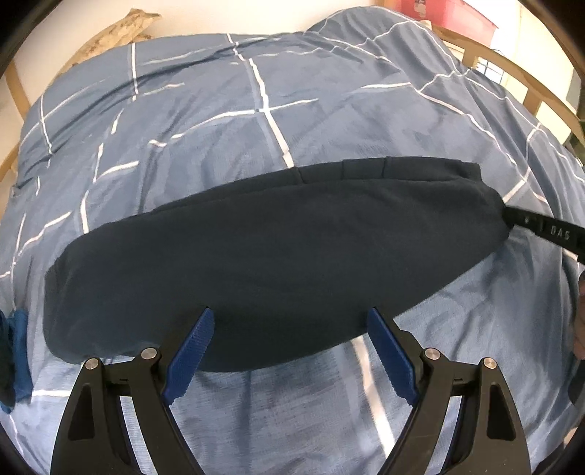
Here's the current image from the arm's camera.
**Question:** How far do you reckon the spot at [188, 354] is from the spot at [308, 417]? Give it in metres.
**Answer:** 0.096

**Question:** How far do you reckon the spot at [342, 304] is from the spot at [247, 204]? Give it in metres.
**Answer:** 0.100

**Question:** How far do you reckon the spot at [366, 114] is from the spot at [325, 149]? Give it in metres.
**Answer:** 0.110

**Question:** Check which of the spot at [188, 354] and the spot at [382, 114] is farther from the camera.
**Answer:** spot at [382, 114]

**Question:** Is the spot at [247, 204] out past 0.29 meters from the camera?
**Answer:** nope

